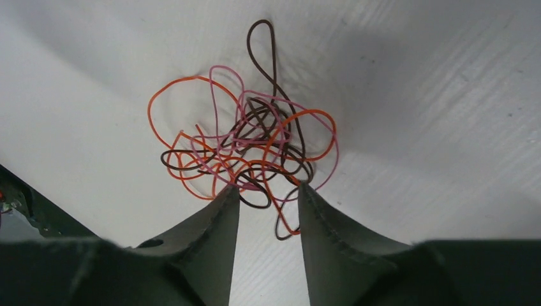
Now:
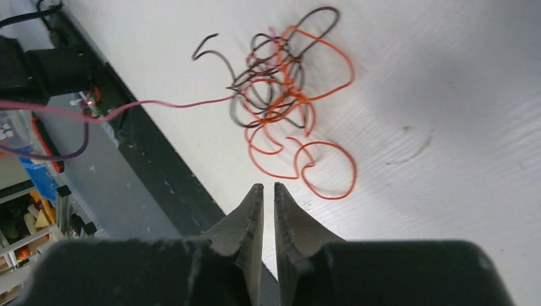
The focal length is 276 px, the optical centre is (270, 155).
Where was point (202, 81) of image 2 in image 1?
[70, 163]
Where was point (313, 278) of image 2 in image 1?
on the gripper
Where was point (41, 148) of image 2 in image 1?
out of view
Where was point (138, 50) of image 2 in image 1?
[12, 146]
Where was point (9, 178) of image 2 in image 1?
out of view
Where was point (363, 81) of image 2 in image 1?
[168, 140]
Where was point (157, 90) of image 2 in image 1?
[43, 177]
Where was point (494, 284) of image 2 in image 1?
on the gripper
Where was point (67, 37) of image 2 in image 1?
out of view
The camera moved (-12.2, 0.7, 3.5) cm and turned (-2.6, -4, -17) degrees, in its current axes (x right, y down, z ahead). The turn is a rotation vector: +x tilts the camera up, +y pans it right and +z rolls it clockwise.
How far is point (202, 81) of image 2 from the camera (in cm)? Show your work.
Match in image 1: (70, 163)
Lens distortion: small
Corrected for the turn = (70, 163) rotated by (2.6, 4, 17) degrees = (105, 97)
Parallax in x = 105 − 202 = -97 px
Pixels from centre = 105 − 270 = -165 px
Depth = (focal length × move right − pixels from centre × move ahead) ÷ parallax = (276 × (-12.2) − (-165) × 3.5) ÷ (-97) = (-3367.2 − (-577.5)) ÷ (-97) = -2789.7 ÷ (-97) = 28.8 cm
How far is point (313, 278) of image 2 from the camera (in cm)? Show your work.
Match in image 1: it moves with the camera, so can't triangulate
Depth by eye ≈ 4.7 cm
